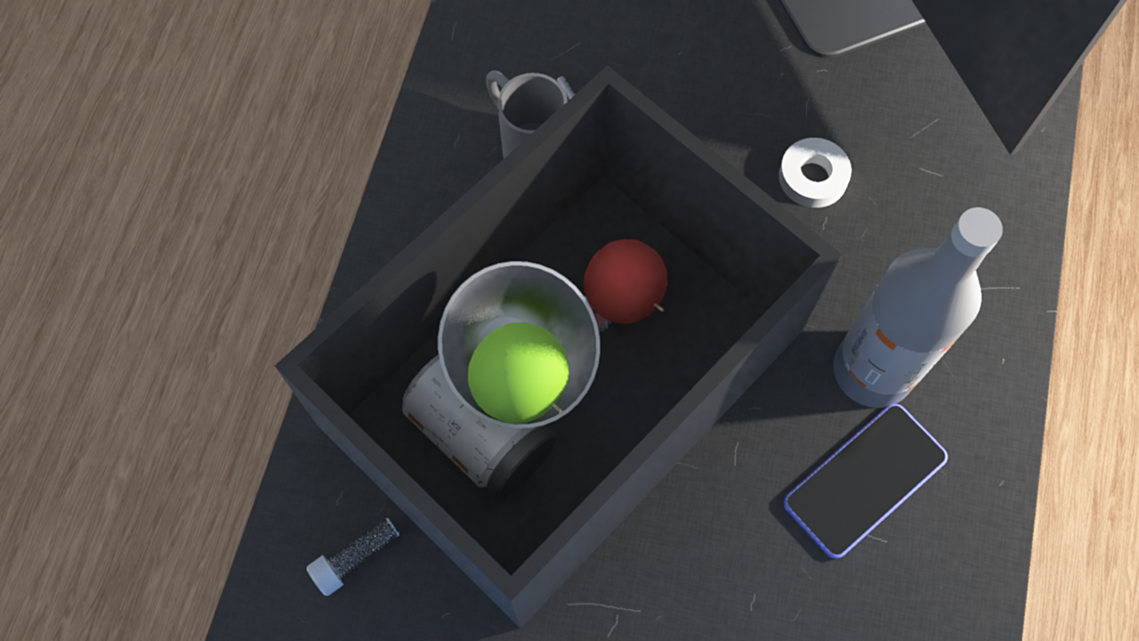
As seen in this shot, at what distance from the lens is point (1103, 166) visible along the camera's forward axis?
190.4cm

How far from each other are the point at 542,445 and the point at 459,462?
0.239 feet

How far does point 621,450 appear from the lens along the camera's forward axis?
1.050m

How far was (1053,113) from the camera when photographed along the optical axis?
118.1cm

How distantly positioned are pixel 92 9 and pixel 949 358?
1.615 m

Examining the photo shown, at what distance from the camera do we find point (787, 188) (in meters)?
1.139

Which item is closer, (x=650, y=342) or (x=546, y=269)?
(x=546, y=269)

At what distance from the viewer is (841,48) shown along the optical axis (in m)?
1.198

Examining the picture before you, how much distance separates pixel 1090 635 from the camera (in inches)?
64.29

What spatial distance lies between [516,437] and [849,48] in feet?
1.816

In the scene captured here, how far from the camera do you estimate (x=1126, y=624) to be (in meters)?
1.638

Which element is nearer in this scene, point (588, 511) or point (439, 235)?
point (588, 511)

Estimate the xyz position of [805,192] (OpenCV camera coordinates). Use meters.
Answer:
(0.230, -0.124, 1.127)

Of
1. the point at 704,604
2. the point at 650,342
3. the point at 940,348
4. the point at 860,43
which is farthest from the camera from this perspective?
the point at 860,43

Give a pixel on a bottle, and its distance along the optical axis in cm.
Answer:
[916, 313], 88.5 cm

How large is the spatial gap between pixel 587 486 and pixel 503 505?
0.077m

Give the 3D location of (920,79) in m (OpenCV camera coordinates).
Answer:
(0.362, -0.248, 1.196)

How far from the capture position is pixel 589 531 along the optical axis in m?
0.908
